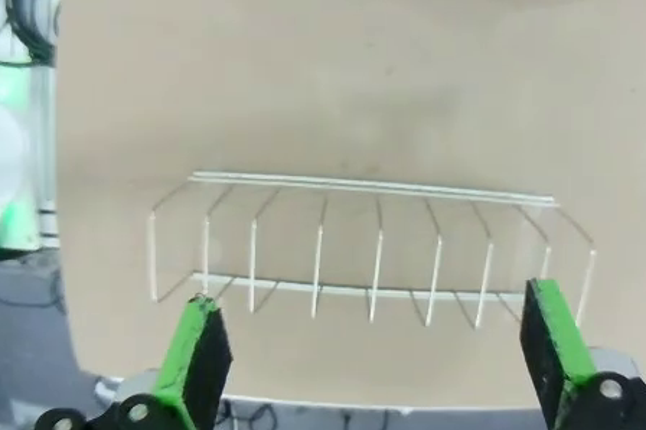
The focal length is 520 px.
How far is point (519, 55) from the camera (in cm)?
40.4
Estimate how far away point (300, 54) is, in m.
0.403
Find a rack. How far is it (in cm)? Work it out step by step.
Position in the image: (433, 247)
Opposite edges: (366, 304), (375, 182)
Apparent size = √((375 − 366)² + (304 − 182)²) = 122 px
Actual size ≈ 10.4 cm
Distance from the camera = focal length × actual size / apparent size = 520 × 10.4 / 122 = 44.3 cm
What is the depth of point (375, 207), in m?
0.421
